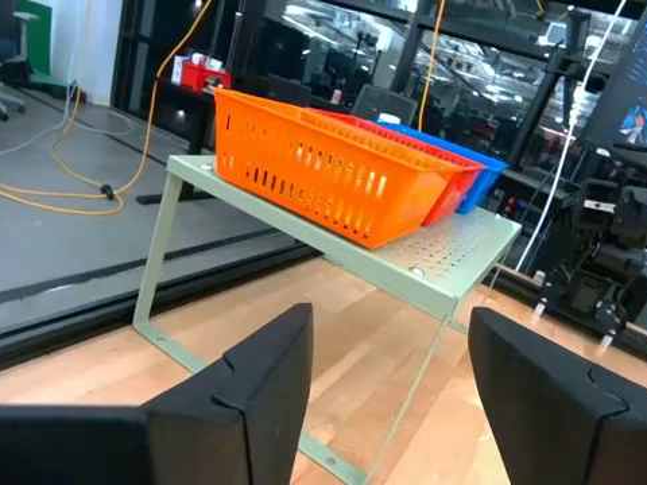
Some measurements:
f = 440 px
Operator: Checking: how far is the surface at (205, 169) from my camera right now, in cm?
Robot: It's roughly 35.5 centimetres from the lens.
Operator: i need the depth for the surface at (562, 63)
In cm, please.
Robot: I'd say 136.7 centimetres.
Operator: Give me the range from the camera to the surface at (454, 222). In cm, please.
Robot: Estimated at 44.1 centimetres.
